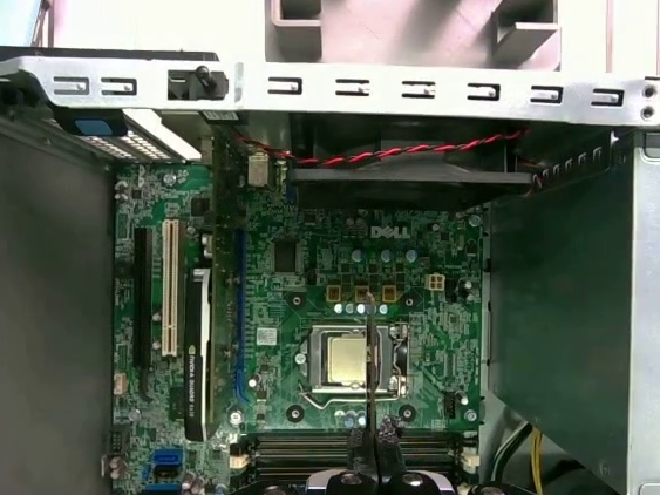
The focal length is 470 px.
- Which is nearest the camera out of the spot at pixel column 654, row 49 and the spot at pixel column 523, row 269? Tell me briefly.
- The spot at pixel column 523, row 269 is closer.
- The spot at pixel column 70, row 72 closer than 22cm to the lens? Reply YES or NO.
- YES
- Which has the larger depth value, the spot at pixel column 161, row 112 or the spot at pixel column 157, row 0? Tell me briefly.
- The spot at pixel column 157, row 0 is further.
